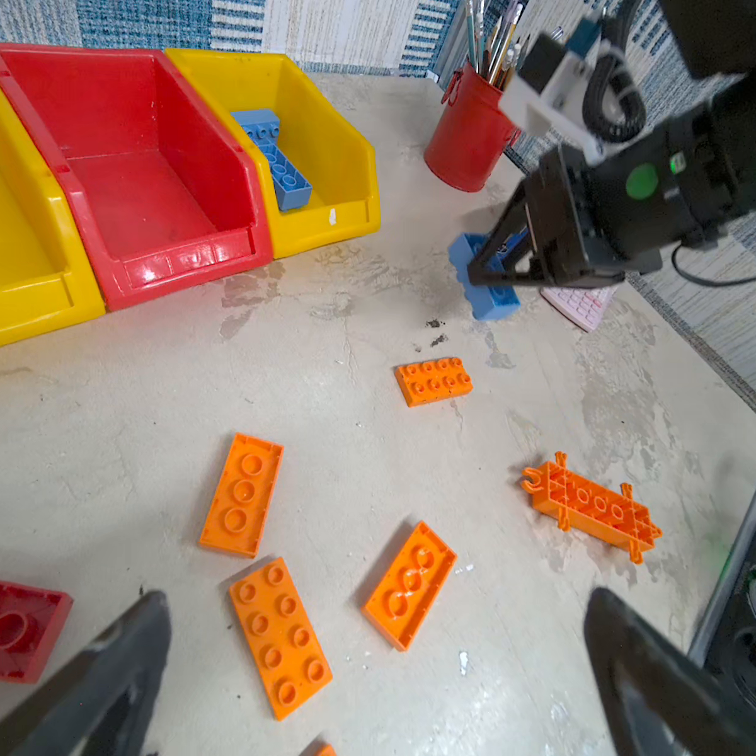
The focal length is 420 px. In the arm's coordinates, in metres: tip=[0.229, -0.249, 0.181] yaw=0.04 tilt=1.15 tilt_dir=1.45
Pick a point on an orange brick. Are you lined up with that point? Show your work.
Orange brick: pixel (234, 526)
Spot straight below the gripper: (265, 667)
Offset right in the image ≈ -0.027 m
Offset up in the image ≈ 0.063 m
Image right, in the arm's axes = (cos(yaw), sin(yaw)) = (cos(0.04), sin(0.04)) = (0.999, 0.040)
Image up, in the arm's axes = (-sin(yaw), cos(yaw)) = (-0.040, 0.999)
Move = offset right · image right + offset up · image up = -0.027 · (0.999, 0.040) + 0.063 · (-0.040, 0.999) = (-0.029, 0.062) m
New position = tip + move = (0.229, -0.249) + (-0.029, 0.062) = (0.200, -0.187) m
Length of the move = √((-0.029)² + 0.062²) = 0.068 m
Lined up (within 0.02 m)? 0.068 ≥ 0.02, so no
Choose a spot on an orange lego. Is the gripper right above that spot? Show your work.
Orange lego: pixel (402, 600)
Spot straight below the gripper: (265, 667)
Offset right in the image ≈ 0.075 m
Offset up in the image ≈ 0.033 m
Image right, in the arm's axes = (cos(yaw), sin(yaw)) = (cos(0.04), sin(0.04)) = (0.999, 0.040)
Image up, in the arm's axes = (-sin(yaw), cos(yaw)) = (-0.040, 0.999)
Move = offset right · image right + offset up · image up = 0.075 · (0.999, 0.040) + 0.033 · (-0.040, 0.999) = (0.074, 0.036) m
New position = tip + move = (0.229, -0.249) + (0.074, 0.036) = (0.303, -0.213) m
Length of the move = √(0.074² + 0.036²) = 0.082 m
Lined up (within 0.02 m)? 0.082 ≥ 0.02, so no
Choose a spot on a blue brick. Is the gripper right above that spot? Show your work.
Blue brick: pixel (494, 300)
Spot straight below the gripper: (265, 667)
Offset right in the image ≈ 0.125 m
Offset up in the image ≈ 0.209 m
Image right, in the arm's axes = (cos(yaw), sin(yaw)) = (cos(0.04), sin(0.04)) = (0.999, 0.040)
Image up, in the arm's axes = (-sin(yaw), cos(yaw)) = (-0.040, 0.999)
Move = offset right · image right + offset up · image up = 0.125 · (0.999, 0.040) + 0.209 · (-0.040, 0.999) = (0.117, 0.214) m
New position = tip + move = (0.229, -0.249) + (0.117, 0.214) = (0.346, -0.035) m
Length of the move = √(0.117² + 0.214²) = 0.244 m
Lined up (within 0.02 m)? 0.244 ≥ 0.02, so no
